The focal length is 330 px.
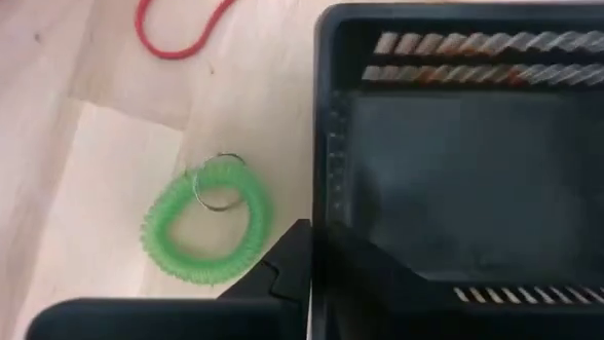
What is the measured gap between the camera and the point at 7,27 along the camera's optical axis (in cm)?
12.0

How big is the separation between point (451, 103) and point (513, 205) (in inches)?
2.09

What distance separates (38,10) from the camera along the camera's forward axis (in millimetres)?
122

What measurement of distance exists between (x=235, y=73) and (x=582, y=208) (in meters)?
0.16

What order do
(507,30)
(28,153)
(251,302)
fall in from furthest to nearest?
(28,153) → (507,30) → (251,302)

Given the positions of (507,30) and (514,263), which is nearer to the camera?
(507,30)

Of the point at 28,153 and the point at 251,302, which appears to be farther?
the point at 28,153

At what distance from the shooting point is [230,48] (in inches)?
5.33

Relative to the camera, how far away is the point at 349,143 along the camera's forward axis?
141mm

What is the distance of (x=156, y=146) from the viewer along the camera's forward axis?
5.24 inches

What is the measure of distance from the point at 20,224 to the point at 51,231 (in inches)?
0.46

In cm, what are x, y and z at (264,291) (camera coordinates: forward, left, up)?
(6.1, 0.7, -2.2)

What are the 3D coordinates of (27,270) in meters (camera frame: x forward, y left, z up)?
(0.128, 0.110, -0.040)

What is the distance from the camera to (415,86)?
13.6 centimetres

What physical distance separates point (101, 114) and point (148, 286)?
2.86 inches

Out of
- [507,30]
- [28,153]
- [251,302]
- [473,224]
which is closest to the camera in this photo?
[251,302]

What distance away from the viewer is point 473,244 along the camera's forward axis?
0.481ft

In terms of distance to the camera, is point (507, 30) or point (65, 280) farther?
point (65, 280)

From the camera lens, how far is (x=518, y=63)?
0.376 ft

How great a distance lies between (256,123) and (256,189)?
28mm

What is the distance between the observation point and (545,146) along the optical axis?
0.15 m

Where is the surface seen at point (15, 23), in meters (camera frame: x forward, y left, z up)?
(0.121, 0.107, 0.055)
